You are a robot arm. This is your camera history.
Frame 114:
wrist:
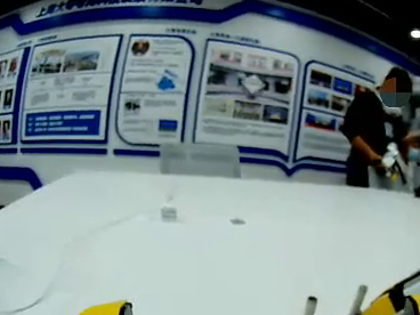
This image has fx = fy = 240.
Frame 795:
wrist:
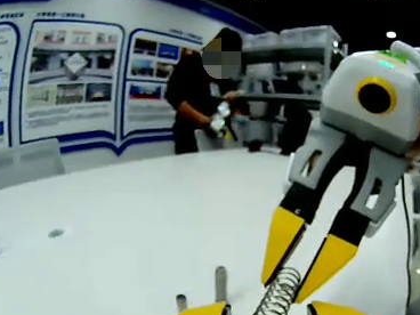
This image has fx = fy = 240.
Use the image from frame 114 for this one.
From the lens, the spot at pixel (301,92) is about 2.28 m away.
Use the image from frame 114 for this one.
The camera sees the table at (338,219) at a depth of 0.63 m.
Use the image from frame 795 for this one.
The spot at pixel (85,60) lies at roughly 1.86 m from the camera.
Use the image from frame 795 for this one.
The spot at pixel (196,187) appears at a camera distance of 0.78 m.
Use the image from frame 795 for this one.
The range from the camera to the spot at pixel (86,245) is 0.40 m.
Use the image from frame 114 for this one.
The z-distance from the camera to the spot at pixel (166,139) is 2.26 m.
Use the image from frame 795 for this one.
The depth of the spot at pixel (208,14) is 2.66 m.
